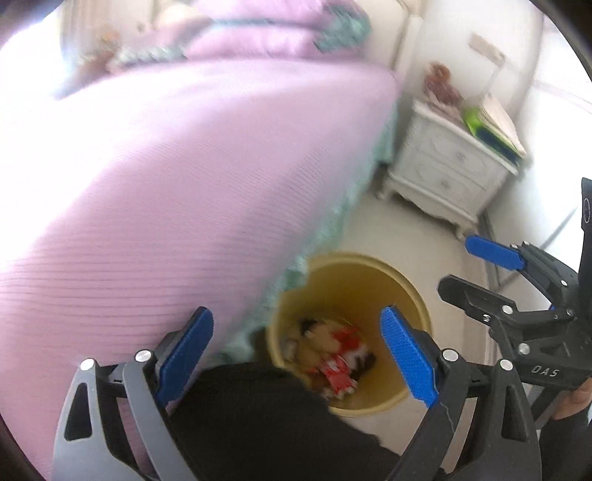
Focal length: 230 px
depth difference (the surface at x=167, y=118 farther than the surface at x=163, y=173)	43 millimeters
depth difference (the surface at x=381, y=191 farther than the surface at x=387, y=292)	516 millimeters
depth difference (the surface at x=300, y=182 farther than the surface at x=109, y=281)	102 millimeters
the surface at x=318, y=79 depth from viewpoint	321 millimeters
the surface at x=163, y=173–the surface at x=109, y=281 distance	75 millimeters
